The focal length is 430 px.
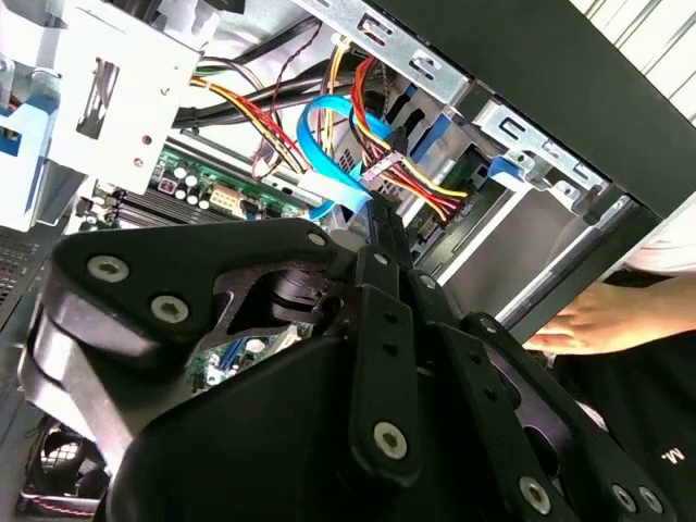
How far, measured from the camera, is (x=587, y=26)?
148 millimetres

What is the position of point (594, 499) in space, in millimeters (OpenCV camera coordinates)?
(47, 45, 80)

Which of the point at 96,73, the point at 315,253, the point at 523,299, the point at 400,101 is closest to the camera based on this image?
the point at 315,253

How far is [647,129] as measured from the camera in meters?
0.178

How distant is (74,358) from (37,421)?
1.172 feet

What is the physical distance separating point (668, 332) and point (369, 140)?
46.4cm

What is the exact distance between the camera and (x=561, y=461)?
3.64 inches

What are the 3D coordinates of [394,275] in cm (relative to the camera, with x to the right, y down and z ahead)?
(1.4, 0.5, 12.4)

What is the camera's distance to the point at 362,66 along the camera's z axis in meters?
0.186

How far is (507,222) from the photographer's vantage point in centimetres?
29.2

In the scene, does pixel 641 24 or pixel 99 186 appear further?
pixel 641 24

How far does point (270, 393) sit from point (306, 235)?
51mm

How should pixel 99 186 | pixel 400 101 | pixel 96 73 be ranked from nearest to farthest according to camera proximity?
pixel 96 73, pixel 400 101, pixel 99 186

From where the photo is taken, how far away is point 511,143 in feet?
0.577

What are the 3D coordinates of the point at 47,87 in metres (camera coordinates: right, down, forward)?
(-0.098, -0.056, 0.140)

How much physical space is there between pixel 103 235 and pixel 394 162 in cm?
12.3

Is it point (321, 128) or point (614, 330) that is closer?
point (321, 128)

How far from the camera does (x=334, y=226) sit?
29.3 cm

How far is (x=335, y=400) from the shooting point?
0.078 meters

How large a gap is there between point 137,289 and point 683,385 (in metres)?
0.684

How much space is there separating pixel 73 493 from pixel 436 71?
376 millimetres

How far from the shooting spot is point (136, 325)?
0.066 meters

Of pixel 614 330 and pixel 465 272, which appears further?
pixel 614 330
